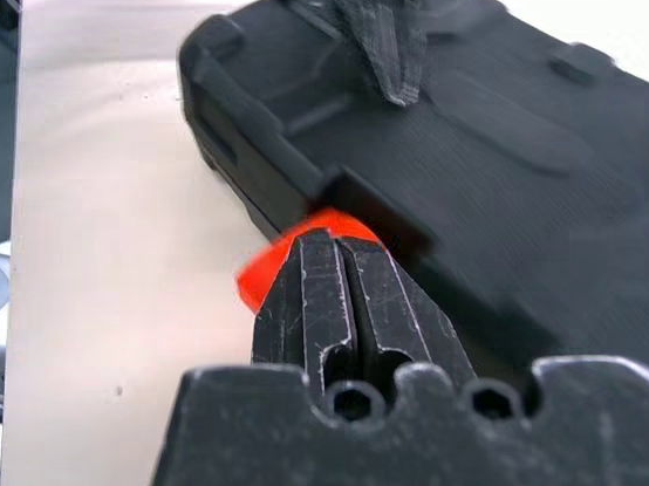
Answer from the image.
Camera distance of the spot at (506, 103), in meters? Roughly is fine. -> 0.16 m, roughly.
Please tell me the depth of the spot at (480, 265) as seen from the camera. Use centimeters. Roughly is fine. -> I'd say 12 cm.
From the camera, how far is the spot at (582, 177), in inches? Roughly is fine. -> I'd say 6 in.
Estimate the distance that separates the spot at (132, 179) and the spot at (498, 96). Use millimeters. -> About 160 mm.
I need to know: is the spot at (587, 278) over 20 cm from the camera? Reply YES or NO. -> NO.
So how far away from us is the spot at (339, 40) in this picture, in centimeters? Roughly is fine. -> The depth is 18 cm.
